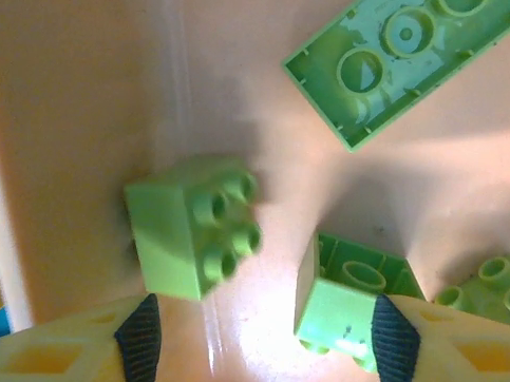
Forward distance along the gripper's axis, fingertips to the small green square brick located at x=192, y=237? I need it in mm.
17 millimetres.

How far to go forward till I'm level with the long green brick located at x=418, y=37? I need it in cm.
4.7 centimetres.

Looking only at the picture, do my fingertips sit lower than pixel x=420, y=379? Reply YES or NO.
NO.

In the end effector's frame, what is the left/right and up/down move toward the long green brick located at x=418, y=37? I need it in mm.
Right: 41 millimetres; up: 53 millimetres.

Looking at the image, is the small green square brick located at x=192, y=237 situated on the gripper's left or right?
Left.

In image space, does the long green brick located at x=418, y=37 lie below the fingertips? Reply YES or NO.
NO.

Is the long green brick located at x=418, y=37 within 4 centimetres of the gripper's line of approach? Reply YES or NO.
NO.

